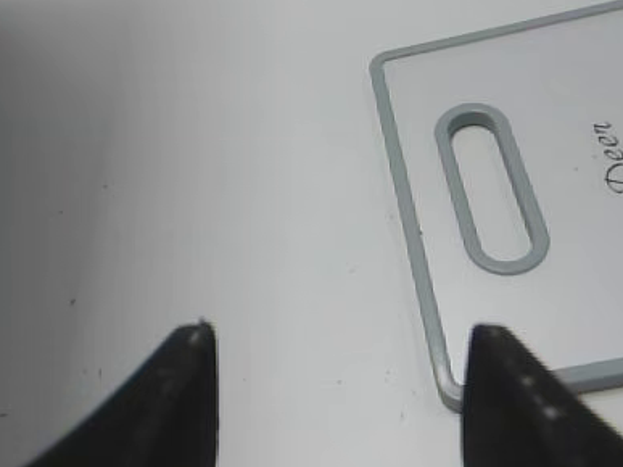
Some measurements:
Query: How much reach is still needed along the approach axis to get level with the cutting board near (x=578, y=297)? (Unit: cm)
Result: 21.4 cm
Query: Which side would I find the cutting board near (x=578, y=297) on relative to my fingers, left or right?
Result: right
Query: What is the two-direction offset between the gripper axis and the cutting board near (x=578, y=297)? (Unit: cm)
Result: right by 11.0 cm, then down by 10.4 cm
